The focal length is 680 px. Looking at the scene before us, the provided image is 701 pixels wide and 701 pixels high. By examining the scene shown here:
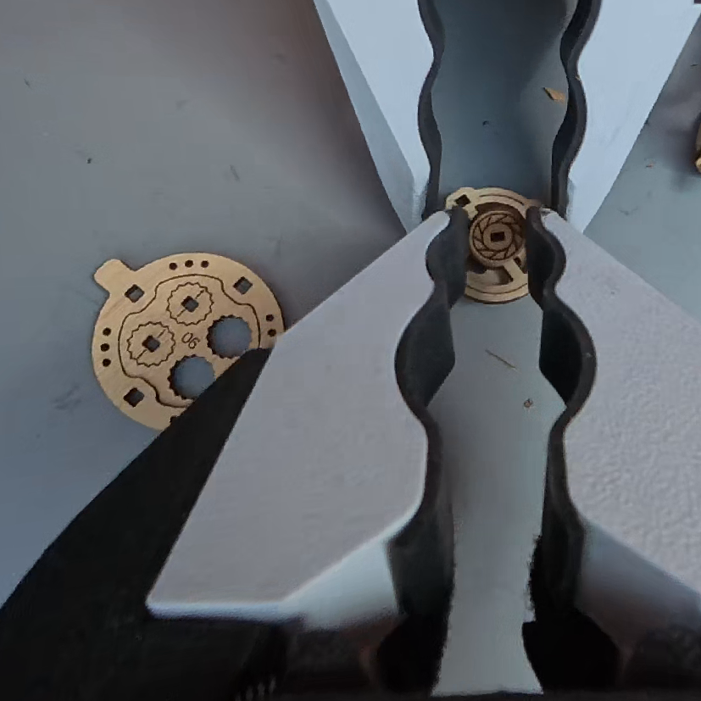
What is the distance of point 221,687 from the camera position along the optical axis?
0.215 ft

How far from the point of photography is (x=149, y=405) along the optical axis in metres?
0.168

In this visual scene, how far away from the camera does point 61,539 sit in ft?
0.266

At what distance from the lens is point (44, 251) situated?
17.6 cm

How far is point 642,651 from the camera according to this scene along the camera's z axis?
59 millimetres

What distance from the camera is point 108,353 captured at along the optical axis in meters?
0.170
